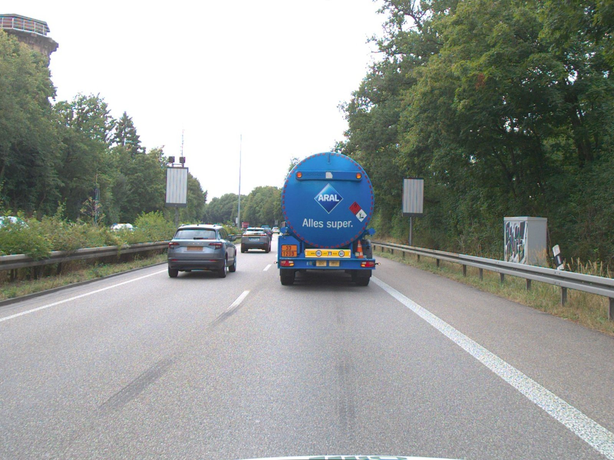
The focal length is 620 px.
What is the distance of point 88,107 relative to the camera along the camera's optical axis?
6432 centimetres

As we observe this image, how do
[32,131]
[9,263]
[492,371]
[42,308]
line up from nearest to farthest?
[492,371] → [42,308] → [9,263] → [32,131]

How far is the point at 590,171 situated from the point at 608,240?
2617 millimetres

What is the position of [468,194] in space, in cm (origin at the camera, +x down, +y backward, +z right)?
(-188, -3397, 895)

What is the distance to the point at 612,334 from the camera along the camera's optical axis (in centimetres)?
902

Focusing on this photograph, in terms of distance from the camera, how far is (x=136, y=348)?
25.3 ft

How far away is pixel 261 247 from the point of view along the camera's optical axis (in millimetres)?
37936

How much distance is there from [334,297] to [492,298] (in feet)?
11.7

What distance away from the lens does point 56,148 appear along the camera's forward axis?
54638 mm

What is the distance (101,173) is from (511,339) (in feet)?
224

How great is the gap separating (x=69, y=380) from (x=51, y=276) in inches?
478

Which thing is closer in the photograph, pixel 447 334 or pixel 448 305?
pixel 447 334

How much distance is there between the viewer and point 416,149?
26425 millimetres

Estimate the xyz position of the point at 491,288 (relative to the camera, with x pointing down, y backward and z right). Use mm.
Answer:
(1437, -15907, 4760)

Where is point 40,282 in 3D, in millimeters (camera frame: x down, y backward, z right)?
(1208, -15257, -6464)

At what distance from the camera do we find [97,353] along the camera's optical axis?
7.31 meters

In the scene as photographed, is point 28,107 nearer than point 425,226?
No

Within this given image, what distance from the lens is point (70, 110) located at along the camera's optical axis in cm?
6538

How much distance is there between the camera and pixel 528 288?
14.4 meters

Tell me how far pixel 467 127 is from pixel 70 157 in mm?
54694

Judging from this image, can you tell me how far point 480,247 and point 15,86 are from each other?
131 feet

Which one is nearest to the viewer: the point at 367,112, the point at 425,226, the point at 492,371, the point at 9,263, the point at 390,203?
the point at 492,371

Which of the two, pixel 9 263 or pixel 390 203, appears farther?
pixel 390 203
